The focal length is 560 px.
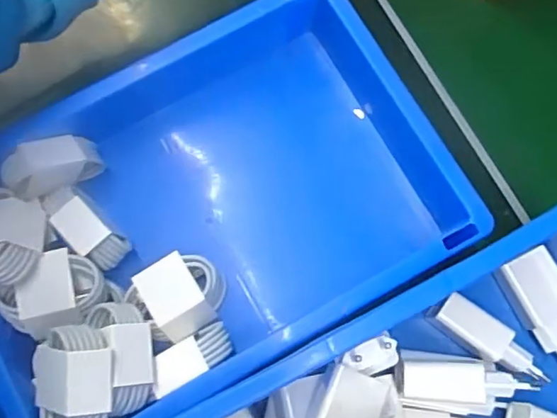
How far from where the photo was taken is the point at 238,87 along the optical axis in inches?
16.25

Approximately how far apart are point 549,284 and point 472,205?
0.083m

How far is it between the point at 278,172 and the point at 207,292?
0.342ft

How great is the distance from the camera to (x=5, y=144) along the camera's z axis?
13.85 inches

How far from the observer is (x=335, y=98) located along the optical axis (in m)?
0.413

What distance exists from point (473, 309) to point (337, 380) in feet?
0.354

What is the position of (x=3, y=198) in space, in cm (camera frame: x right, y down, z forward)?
(-17.7, -0.7, 35.7)

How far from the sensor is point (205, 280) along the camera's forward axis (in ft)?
1.220

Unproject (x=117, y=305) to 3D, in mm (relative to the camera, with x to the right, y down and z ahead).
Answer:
(-100, 60, 346)

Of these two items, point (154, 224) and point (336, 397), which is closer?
point (336, 397)

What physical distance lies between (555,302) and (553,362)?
4.0cm

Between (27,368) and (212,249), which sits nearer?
(27,368)

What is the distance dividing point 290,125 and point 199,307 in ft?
0.489

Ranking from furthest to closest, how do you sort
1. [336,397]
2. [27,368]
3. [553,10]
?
[553,10]
[27,368]
[336,397]

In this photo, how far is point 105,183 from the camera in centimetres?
40.4

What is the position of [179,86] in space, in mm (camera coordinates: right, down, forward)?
(-73, -90, 410)

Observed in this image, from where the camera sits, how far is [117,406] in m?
0.324

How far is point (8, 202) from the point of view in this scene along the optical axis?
0.358m

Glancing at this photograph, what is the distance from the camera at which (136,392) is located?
32.7cm

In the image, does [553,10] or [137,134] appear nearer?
[137,134]

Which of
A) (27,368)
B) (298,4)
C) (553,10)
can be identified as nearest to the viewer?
(27,368)

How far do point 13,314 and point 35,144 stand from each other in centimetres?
10.9

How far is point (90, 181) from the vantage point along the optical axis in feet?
1.320
